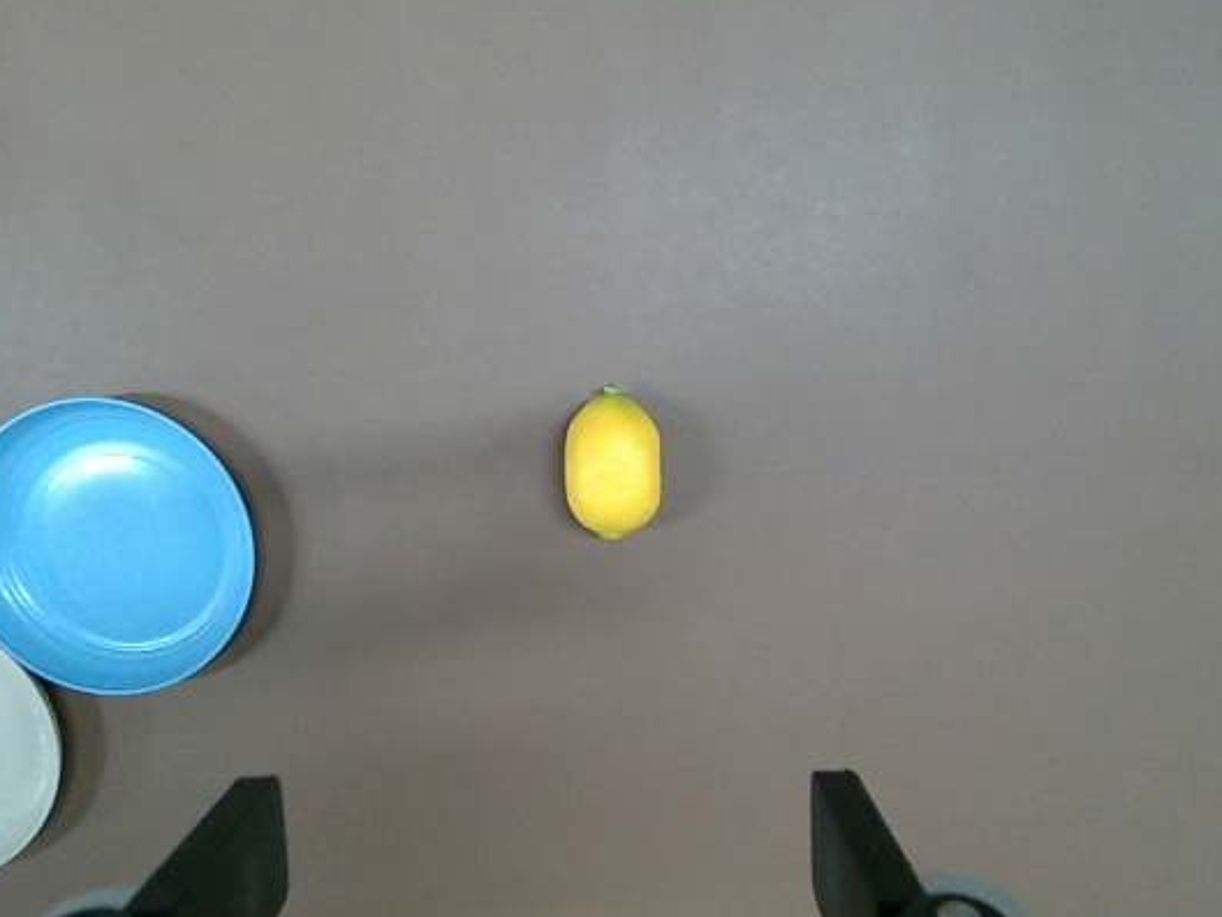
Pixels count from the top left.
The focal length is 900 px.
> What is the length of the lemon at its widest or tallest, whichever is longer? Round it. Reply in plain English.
The span of the lemon along its longest direction is 0.09 m.
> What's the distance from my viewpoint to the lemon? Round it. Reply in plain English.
Judging by eye, the lemon is 0.52 m from the camera.
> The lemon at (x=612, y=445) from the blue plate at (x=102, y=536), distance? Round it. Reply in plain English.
Taking depth into account, the lemon at (x=612, y=445) and the blue plate at (x=102, y=536) are 0.35 m apart.
